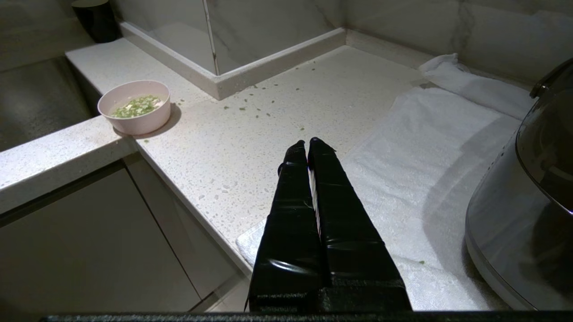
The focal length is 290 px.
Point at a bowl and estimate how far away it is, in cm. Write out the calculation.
Pixel: (142, 124)
Endpoints: (101, 113), (169, 102)
Apparent span = √((169 - 101)² + (113 - 102)²) = 69 px
Real span ≈ 11.7 cm
Depth = focal length × real span / apparent span = 290 × 11.7 / 69 = 49.2 cm
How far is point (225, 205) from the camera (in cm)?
39.6
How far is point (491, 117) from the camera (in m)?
0.500
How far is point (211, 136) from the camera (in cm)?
50.4
